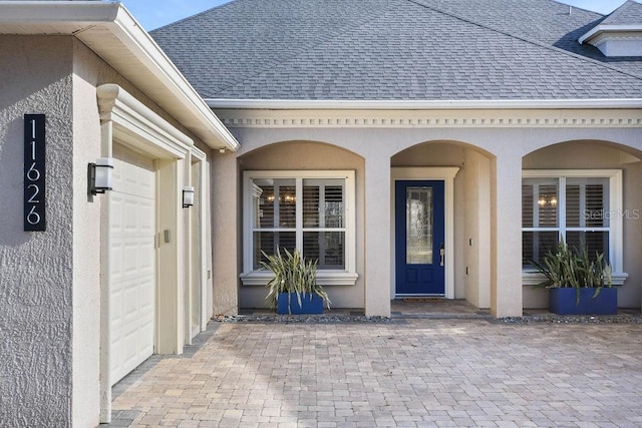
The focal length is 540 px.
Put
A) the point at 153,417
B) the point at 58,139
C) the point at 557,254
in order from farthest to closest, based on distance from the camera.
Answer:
the point at 557,254 > the point at 153,417 > the point at 58,139

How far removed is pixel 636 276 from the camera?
9602 mm

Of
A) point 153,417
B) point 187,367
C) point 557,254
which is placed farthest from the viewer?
point 557,254

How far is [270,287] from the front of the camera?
30.8ft

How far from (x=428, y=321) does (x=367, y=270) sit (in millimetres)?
1238

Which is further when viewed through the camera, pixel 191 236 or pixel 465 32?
pixel 465 32

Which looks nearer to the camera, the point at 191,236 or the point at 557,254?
the point at 191,236

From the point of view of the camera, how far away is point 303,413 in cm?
456

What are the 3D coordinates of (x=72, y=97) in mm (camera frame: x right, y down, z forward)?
(-1703, -798, 3729)

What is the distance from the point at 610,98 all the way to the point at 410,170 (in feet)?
11.6

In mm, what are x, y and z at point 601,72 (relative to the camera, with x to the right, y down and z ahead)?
(4739, -2391, 9188)

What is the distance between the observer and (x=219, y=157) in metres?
8.66

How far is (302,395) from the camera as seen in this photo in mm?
5008

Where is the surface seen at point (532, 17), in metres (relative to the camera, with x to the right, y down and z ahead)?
(4.68, -4.36, 12.05)

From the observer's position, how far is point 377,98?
8.43 metres

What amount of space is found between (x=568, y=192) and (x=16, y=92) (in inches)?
352

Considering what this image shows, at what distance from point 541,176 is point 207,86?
6.05 metres

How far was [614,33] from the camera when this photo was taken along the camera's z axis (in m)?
10.5

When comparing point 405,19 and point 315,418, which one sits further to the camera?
point 405,19

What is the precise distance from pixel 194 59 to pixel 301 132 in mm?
2915

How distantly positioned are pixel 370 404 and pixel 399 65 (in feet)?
20.9

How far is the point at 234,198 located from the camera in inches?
340

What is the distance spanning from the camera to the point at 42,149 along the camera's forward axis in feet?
12.2
